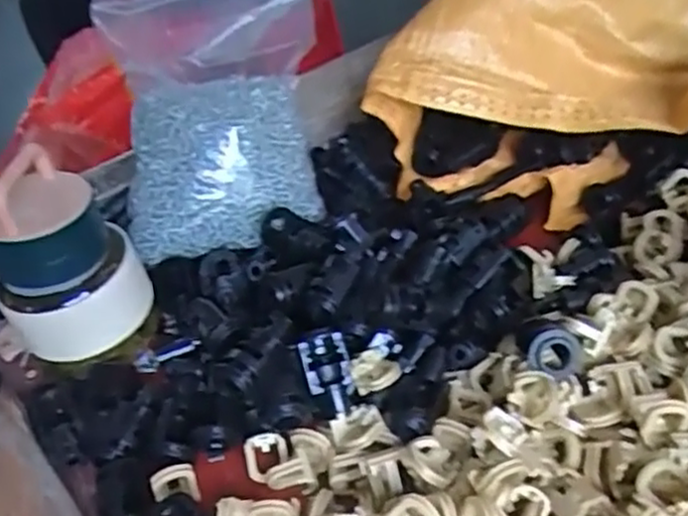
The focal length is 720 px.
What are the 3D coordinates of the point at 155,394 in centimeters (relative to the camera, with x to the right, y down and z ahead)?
(-10.9, 7.9, 42.4)

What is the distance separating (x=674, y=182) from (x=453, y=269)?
15.5 centimetres

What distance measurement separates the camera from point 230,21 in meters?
0.542

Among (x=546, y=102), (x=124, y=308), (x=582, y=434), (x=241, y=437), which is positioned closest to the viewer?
(x=582, y=434)

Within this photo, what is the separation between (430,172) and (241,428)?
266mm

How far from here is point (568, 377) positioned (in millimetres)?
369

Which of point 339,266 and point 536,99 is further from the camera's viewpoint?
point 536,99

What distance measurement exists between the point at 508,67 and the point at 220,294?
253 millimetres

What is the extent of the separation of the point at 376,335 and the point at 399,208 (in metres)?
0.135

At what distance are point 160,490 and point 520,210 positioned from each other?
29.4cm

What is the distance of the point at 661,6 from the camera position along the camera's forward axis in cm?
51.1

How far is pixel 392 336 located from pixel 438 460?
0.079 meters

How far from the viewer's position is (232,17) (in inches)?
21.34

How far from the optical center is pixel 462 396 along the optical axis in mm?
392

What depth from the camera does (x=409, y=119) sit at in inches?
20.45

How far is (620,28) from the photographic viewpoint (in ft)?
1.668

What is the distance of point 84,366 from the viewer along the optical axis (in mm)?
438

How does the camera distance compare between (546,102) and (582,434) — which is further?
(546,102)

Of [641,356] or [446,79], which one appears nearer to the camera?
[641,356]

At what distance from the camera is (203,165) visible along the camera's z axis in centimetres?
47.7

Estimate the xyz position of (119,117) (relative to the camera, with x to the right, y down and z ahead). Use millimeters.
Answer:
(-261, -164, 860)

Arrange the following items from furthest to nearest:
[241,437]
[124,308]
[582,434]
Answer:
[124,308]
[241,437]
[582,434]

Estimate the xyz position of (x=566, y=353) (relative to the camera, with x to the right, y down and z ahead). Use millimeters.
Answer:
(116, 50, 369)
